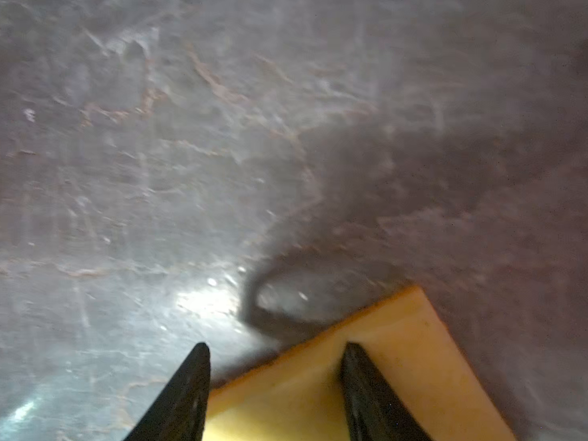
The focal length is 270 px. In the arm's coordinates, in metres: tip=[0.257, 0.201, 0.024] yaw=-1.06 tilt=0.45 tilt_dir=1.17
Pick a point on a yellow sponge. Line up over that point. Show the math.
Yellow sponge: at (274, 411)
Spot straight below the gripper: (279, 333)
Gap right in the image ≈ 0.003 m
Gap up in the image ≈ -0.018 m
Image right, in the arm's axes = (cos(yaw), sin(yaw)) = (cos(-1.06), sin(-1.06)) = (0.489, -0.872)
Image up, in the arm's axes = (-sin(yaw), cos(yaw)) = (0.872, 0.489)
Move = gap right · image right + gap up · image up = 0.003 · (0.489, -0.872) + (-0.018) · (0.872, 0.489) = (-0.014, -0.011) m
Goal = tip + move = (0.257, 0.201) + (-0.014, -0.011) = (0.243, 0.190) m
Length of the move = √((-0.014)² + (-0.011)²) = 0.018 m
Lined up to begin with (within 0.02 m)? 0.018 < 0.02, so yes
